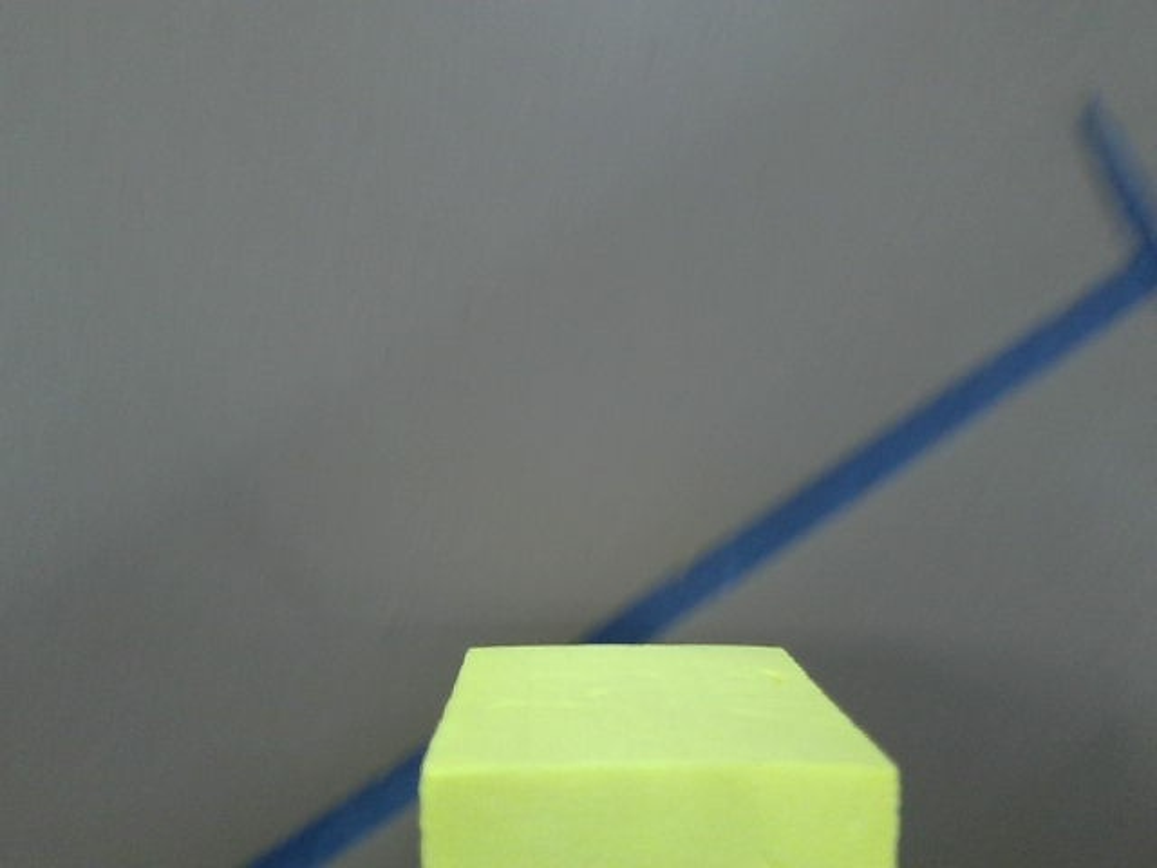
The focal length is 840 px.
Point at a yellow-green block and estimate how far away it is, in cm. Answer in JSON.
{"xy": [575, 754], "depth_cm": 11.4}
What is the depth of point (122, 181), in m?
0.190
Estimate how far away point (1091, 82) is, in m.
0.196
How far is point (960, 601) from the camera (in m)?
0.192
